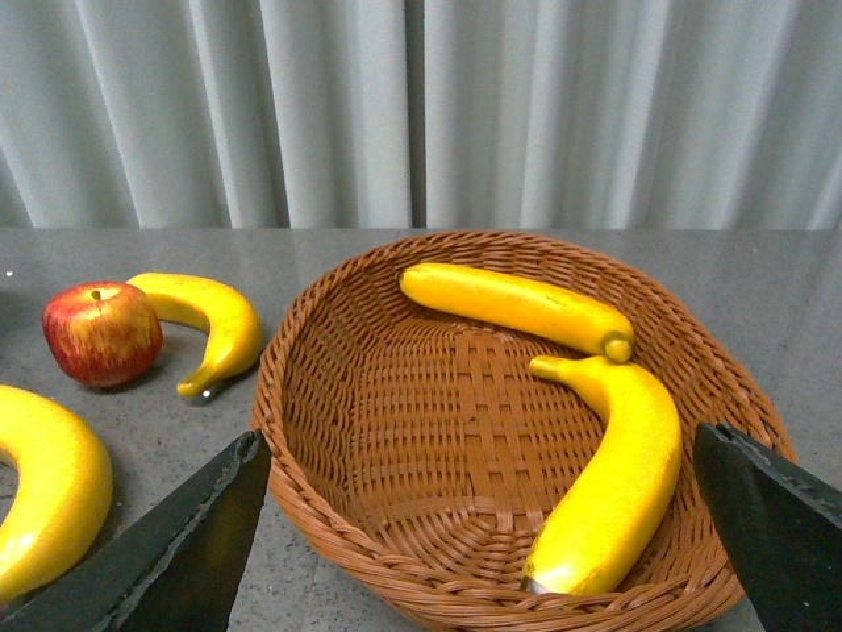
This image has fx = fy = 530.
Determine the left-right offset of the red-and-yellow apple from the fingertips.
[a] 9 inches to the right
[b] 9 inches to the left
b

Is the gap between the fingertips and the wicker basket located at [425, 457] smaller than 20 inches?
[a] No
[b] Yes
b

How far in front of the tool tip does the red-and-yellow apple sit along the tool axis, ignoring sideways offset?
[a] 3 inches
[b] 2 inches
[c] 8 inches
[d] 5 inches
c

